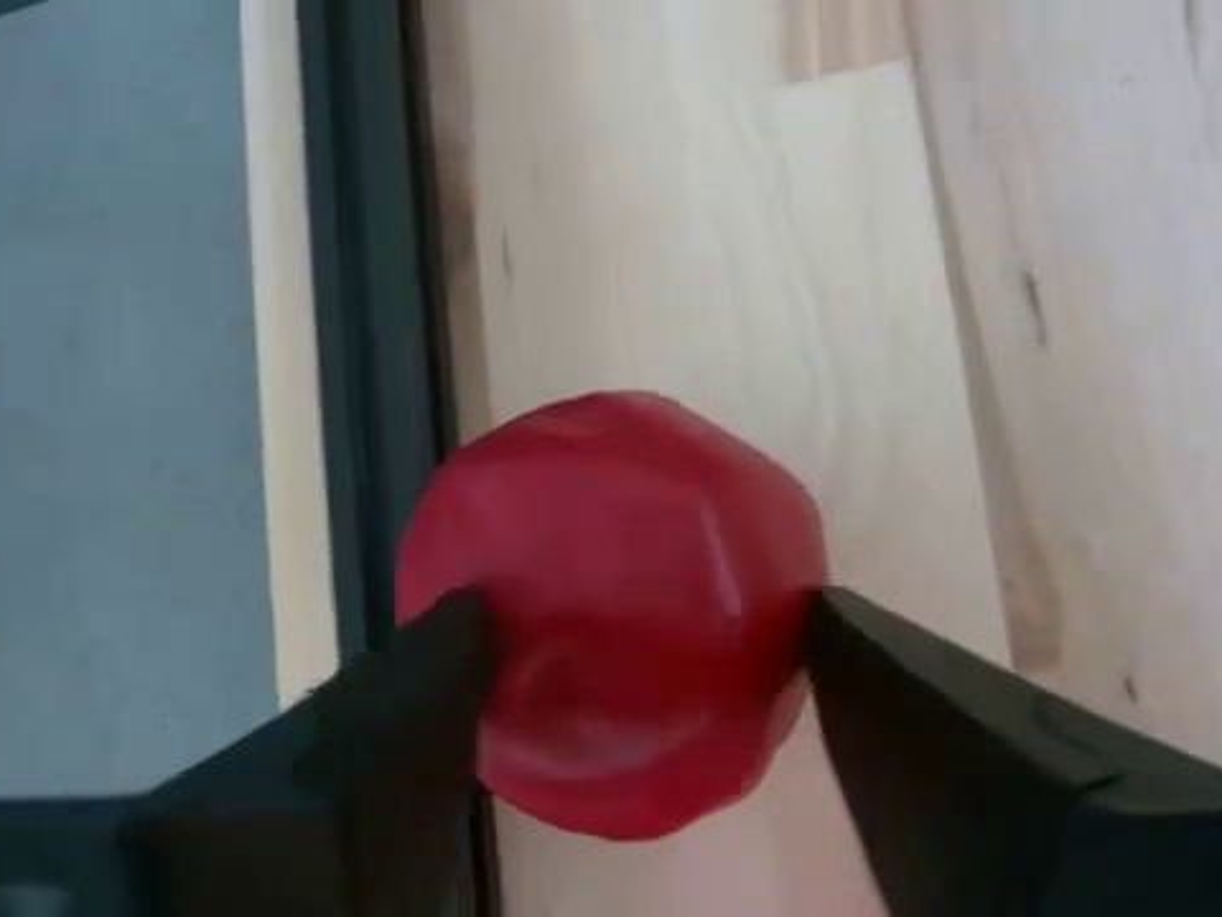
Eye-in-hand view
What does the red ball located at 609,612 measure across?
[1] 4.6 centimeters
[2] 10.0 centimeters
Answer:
1
